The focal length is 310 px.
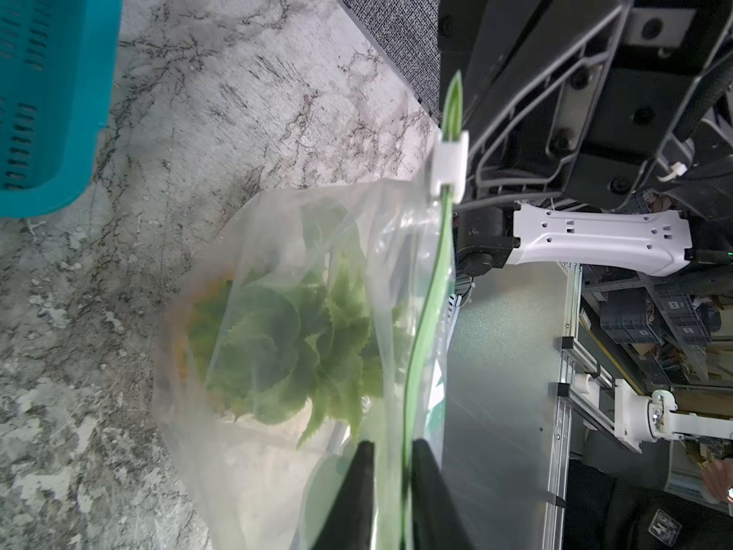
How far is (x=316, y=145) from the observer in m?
0.41

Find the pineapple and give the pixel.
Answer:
(290, 342)

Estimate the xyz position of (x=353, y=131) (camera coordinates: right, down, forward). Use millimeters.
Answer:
(-15, -191, 445)

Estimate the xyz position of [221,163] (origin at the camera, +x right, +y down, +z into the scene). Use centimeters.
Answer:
(-15.1, -11.0, 33.8)

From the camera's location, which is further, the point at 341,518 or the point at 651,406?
the point at 651,406

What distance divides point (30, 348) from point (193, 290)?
108 mm

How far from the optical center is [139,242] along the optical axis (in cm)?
28.8

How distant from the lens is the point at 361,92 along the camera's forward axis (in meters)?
0.47

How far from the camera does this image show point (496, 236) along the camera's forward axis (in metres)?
0.36

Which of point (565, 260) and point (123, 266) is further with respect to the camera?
point (565, 260)

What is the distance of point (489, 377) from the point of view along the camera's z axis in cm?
54.0

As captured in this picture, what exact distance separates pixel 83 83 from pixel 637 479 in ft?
4.29

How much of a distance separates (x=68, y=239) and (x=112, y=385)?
11.4 centimetres

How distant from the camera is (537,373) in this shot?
0.64 meters

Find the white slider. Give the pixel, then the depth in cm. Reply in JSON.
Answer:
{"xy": [448, 161], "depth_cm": 7.5}

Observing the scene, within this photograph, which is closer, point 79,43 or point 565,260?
point 79,43

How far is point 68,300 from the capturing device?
257 millimetres

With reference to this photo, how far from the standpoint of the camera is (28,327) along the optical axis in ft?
0.80

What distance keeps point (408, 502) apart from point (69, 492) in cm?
30.0
